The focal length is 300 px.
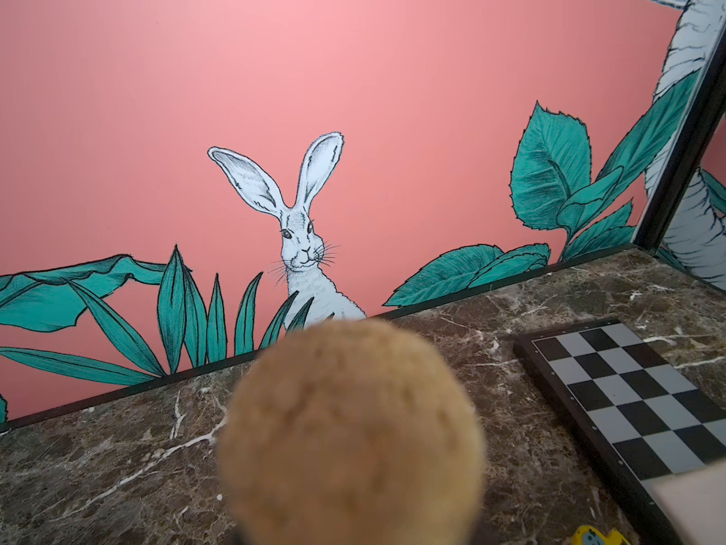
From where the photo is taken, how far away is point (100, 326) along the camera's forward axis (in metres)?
0.420

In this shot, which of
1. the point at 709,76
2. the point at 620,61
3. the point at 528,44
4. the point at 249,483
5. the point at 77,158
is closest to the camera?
the point at 249,483

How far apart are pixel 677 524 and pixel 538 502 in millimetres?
303

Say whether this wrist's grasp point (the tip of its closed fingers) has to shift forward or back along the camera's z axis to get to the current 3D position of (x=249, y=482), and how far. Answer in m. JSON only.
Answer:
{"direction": "back", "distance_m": 0.027}

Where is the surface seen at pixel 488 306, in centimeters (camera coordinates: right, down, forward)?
(20.6, 5.2, 51.0)

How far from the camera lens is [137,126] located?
1.057 feet

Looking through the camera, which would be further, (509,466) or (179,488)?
(509,466)

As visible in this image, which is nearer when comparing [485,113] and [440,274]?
[485,113]

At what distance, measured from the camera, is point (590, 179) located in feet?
1.770

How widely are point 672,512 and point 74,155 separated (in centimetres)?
65.0

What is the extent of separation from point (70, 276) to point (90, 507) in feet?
0.828

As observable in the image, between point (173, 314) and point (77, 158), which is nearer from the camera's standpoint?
point (77, 158)

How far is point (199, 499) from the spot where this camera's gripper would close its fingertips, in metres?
0.342

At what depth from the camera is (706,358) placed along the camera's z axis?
40.1 centimetres

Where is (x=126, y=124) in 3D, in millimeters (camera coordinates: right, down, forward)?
(-256, -150, 319)

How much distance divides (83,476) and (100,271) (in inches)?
9.11

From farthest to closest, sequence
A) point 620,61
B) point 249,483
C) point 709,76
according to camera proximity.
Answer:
point 709,76 > point 620,61 > point 249,483

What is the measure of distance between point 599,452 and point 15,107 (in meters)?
0.653

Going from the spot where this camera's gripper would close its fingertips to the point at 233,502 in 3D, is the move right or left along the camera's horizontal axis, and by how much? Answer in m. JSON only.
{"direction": "left", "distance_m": 0.027}

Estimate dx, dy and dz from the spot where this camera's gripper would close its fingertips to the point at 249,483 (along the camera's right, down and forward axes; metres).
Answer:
(-0.023, -0.003, -0.027)

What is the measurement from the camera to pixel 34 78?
280mm

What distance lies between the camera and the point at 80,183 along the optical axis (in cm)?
33.2

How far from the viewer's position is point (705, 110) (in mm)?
502

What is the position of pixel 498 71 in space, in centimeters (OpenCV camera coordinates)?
(18.1, -25.1, 40.5)

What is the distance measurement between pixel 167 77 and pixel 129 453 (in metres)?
0.417

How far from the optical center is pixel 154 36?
29.0 cm

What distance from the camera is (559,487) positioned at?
7.5cm
